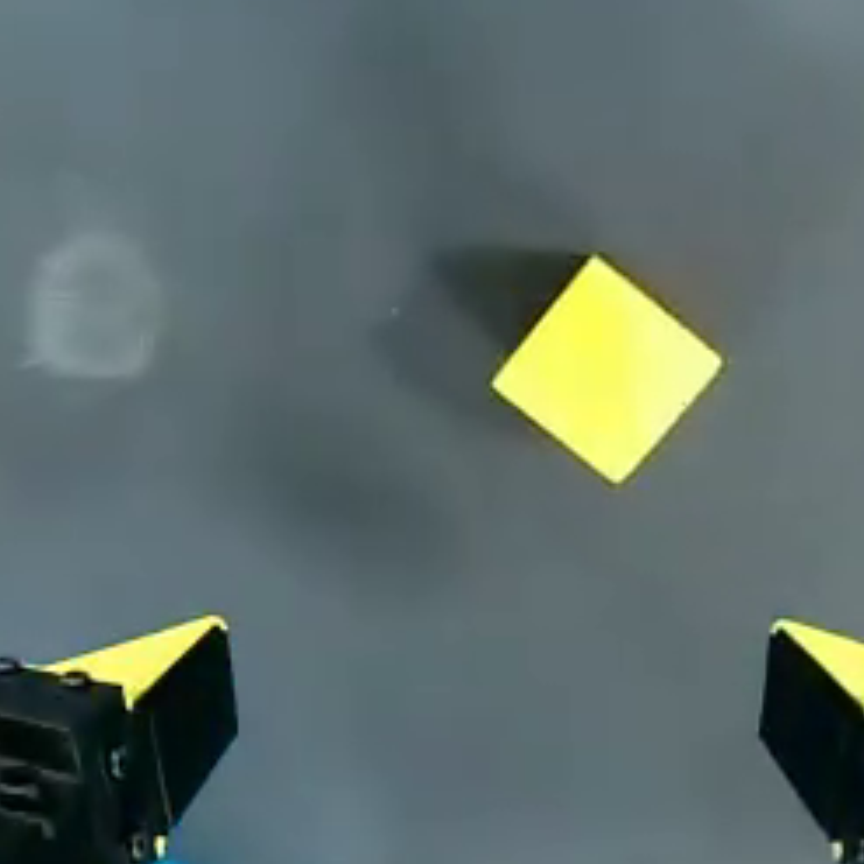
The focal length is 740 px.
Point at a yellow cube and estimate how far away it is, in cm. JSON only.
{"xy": [606, 376], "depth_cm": 13.3}
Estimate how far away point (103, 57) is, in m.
0.17
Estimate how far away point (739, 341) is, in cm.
15.6
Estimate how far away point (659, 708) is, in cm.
17.1
